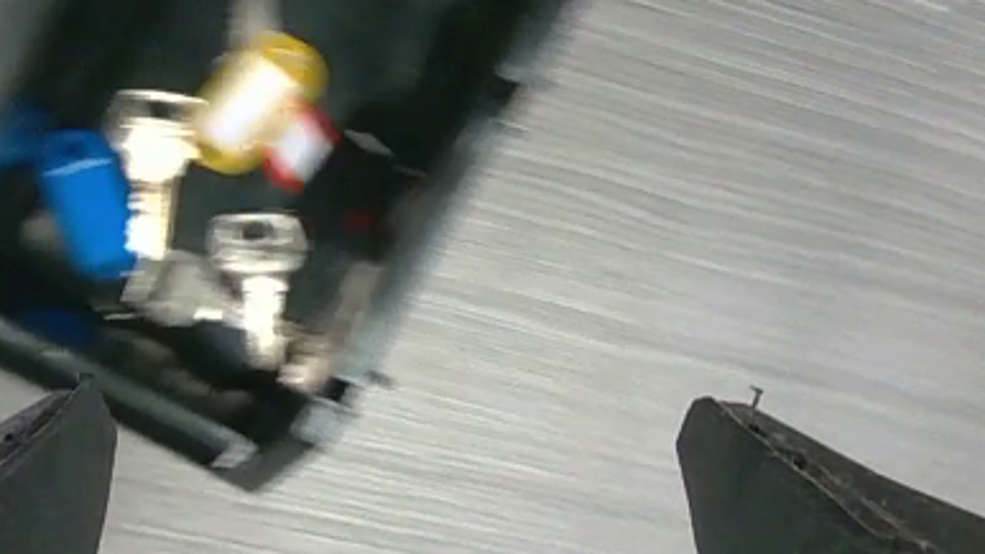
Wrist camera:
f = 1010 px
Suppose the picture is mirrored left-to-right. Is the blue-headed key at (82, 202) then to the left or right of the yellow-headed key at (261, 100)?
Right
Setting something down next to the yellow-headed key at (261, 100) but not between the blue-headed key at (82, 202) and the yellow-headed key at (261, 100), which side of the yellow-headed key at (261, 100) should it go, left or right?
Right
If pixel rows were numbered from the bottom of the photo upward, which of the blue-headed key at (82, 202) or the yellow-headed key at (261, 100) would sit on a lower-numbered row?
The blue-headed key
